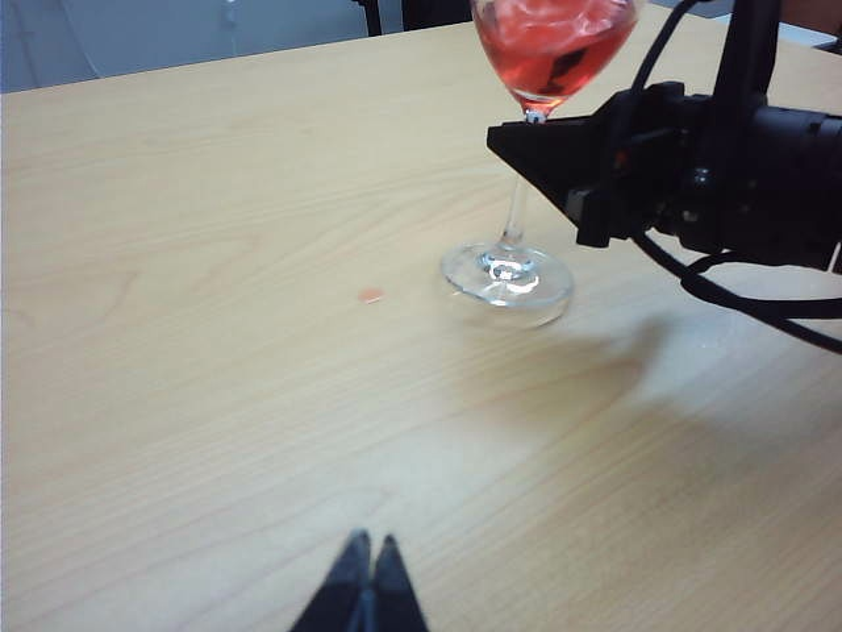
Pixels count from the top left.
Q1. whats the distance gripper tips -> the goblet at pixel (546, 40)
Tell me briefly.
A1. About 21.9 centimetres from the goblet at pixel (546, 40).

